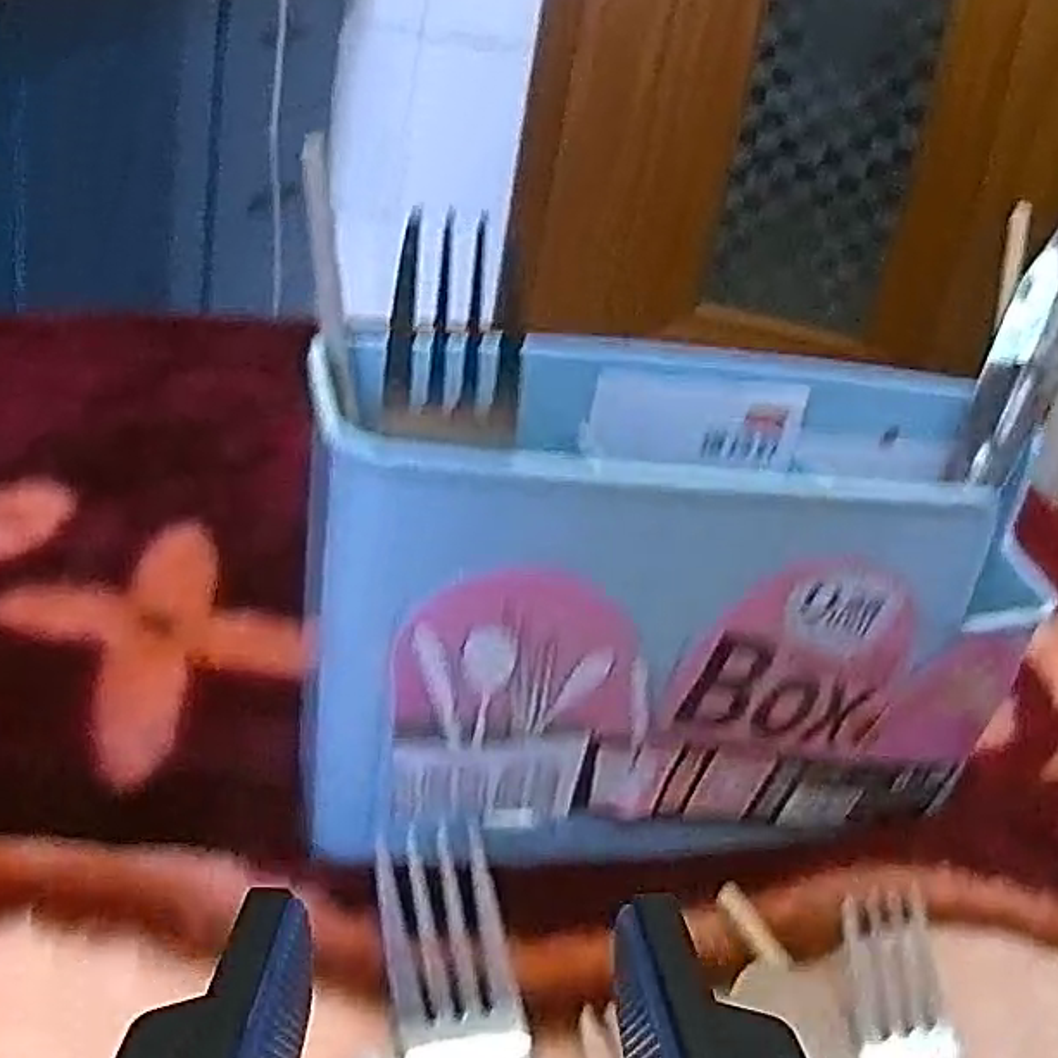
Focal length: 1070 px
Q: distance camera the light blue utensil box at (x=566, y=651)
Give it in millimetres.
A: The camera is 217 millimetres from the light blue utensil box at (x=566, y=651).
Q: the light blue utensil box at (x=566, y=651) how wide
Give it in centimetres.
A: Close to 12.4 centimetres.
